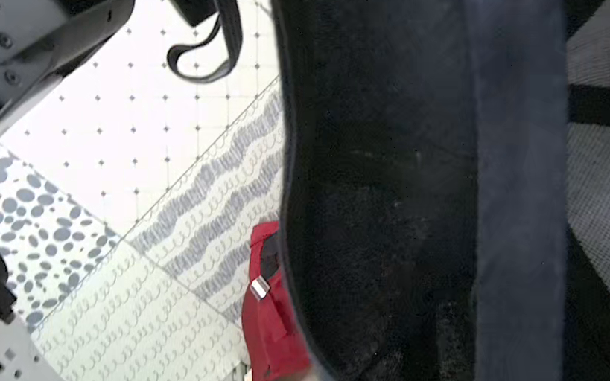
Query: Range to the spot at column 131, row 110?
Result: 73.6 cm
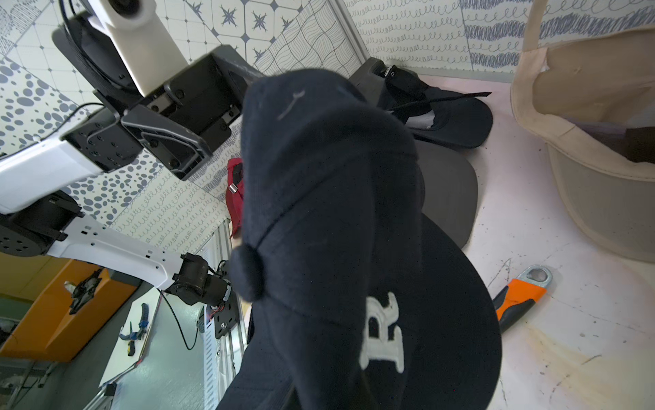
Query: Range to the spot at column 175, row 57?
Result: 21.5 cm
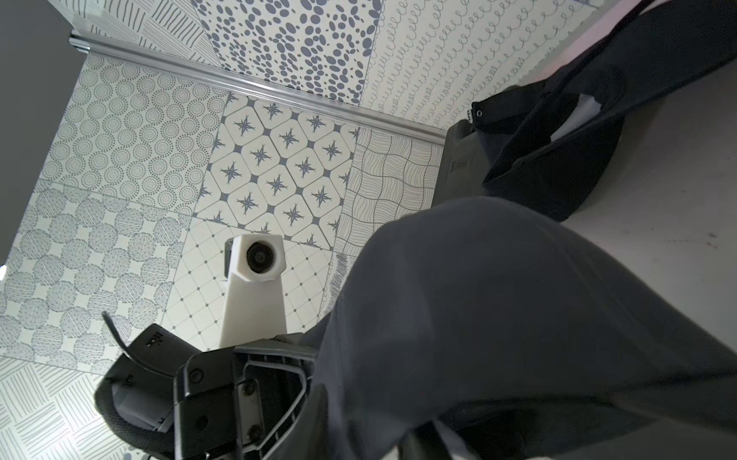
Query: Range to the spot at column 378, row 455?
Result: 7.7 cm
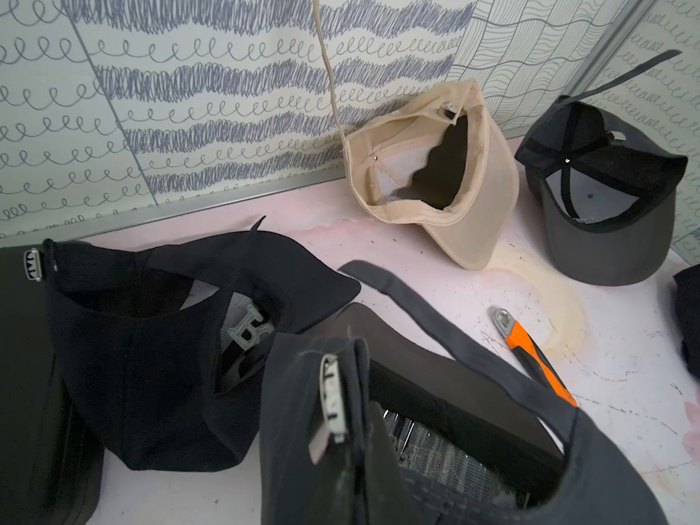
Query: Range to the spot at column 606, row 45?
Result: 54.3 cm
